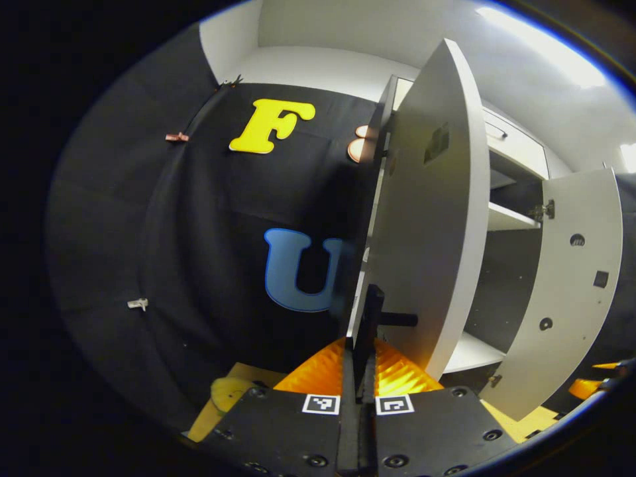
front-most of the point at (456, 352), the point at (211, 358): The point at (456, 352)
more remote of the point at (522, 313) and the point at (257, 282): The point at (257, 282)
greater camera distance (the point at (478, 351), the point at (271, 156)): The point at (271, 156)
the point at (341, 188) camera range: 70.0 cm
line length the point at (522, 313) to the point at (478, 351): 18.8 cm
